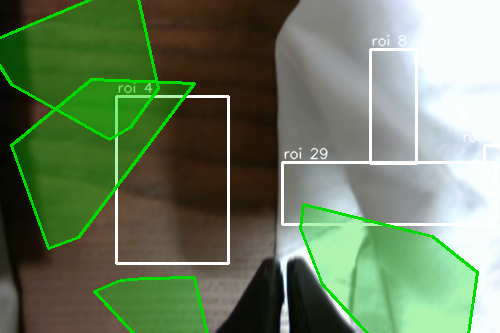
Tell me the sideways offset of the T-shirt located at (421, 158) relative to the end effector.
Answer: Right 54mm.
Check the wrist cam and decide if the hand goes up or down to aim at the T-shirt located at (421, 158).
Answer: Up.
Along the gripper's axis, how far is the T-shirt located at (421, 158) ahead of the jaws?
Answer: Roughly 35mm.
